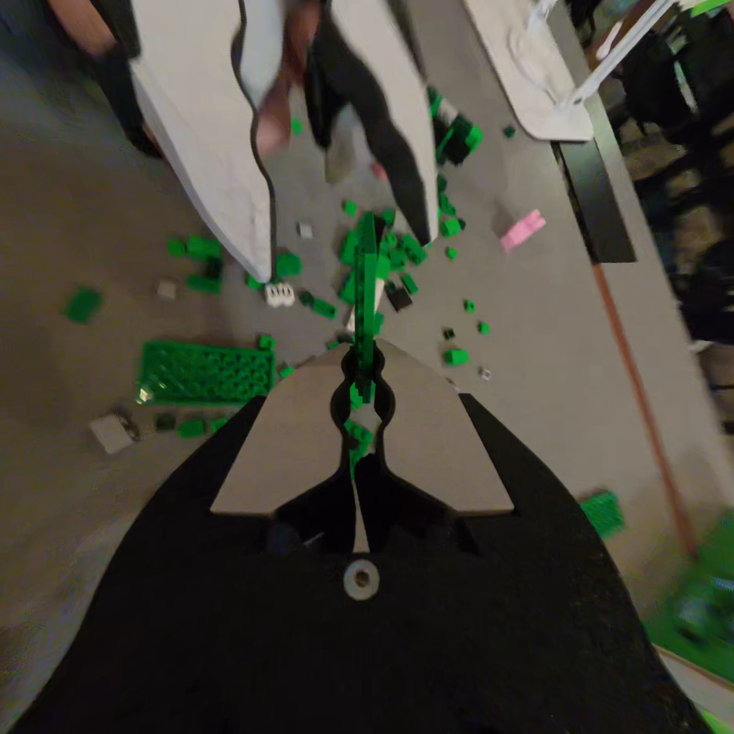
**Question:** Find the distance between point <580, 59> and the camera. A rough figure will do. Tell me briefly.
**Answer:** From the viewpoint of this photo, point <580, 59> is 47 centimeters away.

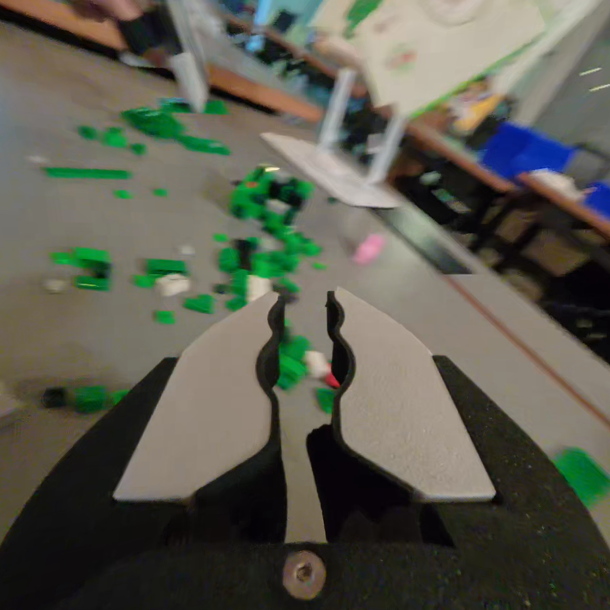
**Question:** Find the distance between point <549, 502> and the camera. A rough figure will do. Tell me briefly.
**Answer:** From the viewpoint of this photo, point <549, 502> is 6 centimeters away.

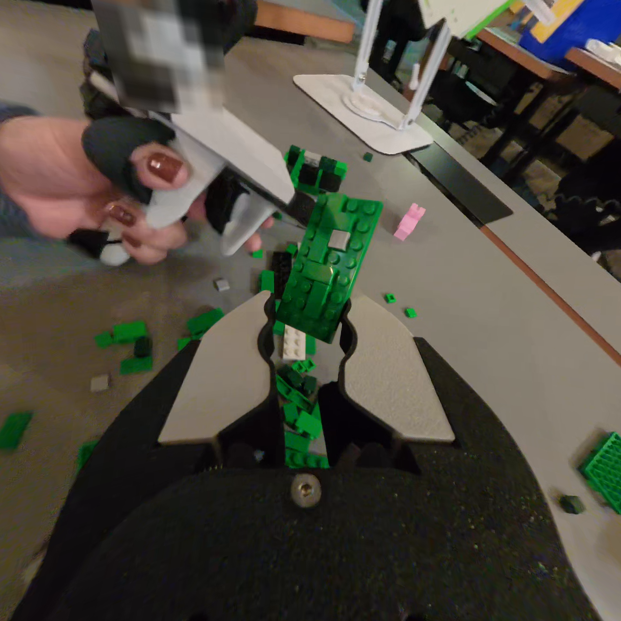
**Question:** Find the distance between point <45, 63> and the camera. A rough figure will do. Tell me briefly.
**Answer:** From the viewpoint of this photo, point <45, 63> is 28 centimeters away.

